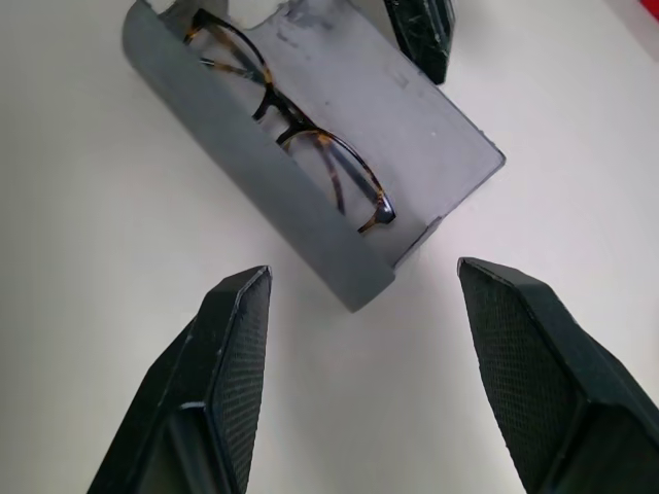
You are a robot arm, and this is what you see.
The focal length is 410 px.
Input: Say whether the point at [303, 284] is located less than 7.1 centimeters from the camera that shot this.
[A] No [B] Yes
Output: A
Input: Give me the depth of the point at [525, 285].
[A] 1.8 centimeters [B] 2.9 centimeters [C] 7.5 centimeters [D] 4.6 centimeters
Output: C
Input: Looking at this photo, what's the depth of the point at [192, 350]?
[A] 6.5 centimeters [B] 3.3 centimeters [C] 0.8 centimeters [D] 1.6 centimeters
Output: A
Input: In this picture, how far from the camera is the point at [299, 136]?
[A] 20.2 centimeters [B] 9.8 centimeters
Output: A
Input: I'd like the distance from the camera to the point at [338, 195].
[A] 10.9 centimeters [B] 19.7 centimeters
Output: B
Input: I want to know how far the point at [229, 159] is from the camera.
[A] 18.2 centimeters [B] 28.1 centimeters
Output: A
